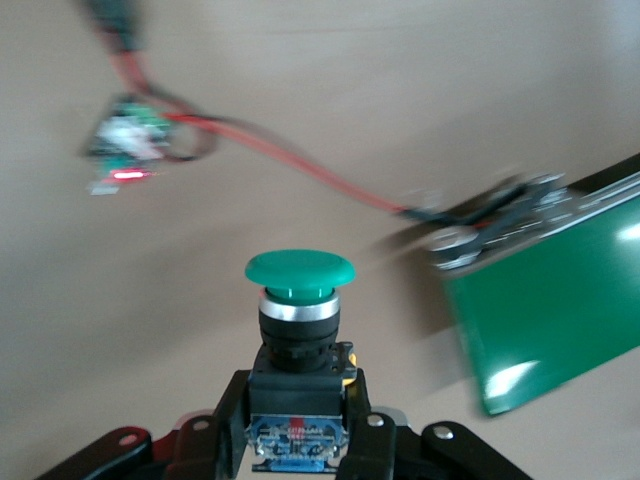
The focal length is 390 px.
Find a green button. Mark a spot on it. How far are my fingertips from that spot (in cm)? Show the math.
Where the fingertips would meet: at (298, 390), depth ≈ 16.4 cm
Green button: at (301, 277), depth ≈ 12.7 cm
Ahead = object depth − fingertip depth = 12.7 − 16.4 = -3.7 cm
Right of the fingertips ≈ 0.3 cm
Down from the fingertips ≈ -5.1 cm
Total distance = √(ahead² + right² + down²) = √((-3.7)² + 0.3² + (-5.1)²) = 6.3 cm
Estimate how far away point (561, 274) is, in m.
0.295
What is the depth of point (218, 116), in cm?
26.7
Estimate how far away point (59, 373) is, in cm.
30.4
